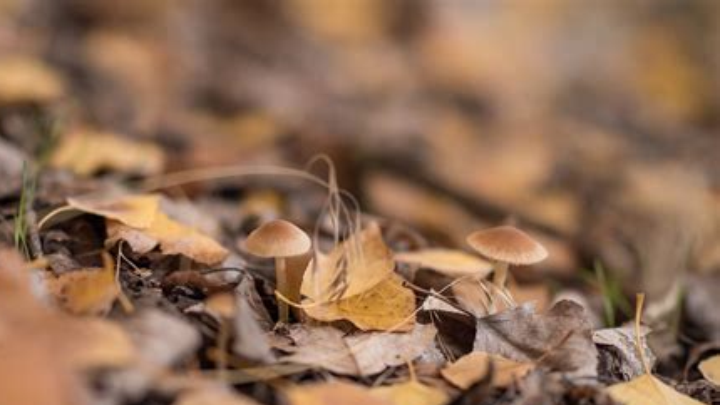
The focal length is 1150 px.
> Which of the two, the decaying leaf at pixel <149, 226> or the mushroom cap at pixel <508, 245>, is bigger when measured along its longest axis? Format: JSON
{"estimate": "decaying leaf"}
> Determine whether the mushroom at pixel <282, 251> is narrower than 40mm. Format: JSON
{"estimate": true}
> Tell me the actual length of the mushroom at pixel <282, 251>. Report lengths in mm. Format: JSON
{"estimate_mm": 29}
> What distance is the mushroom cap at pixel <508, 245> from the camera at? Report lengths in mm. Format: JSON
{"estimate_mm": 358}
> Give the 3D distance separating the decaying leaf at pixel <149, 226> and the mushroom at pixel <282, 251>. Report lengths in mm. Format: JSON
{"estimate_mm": 50}
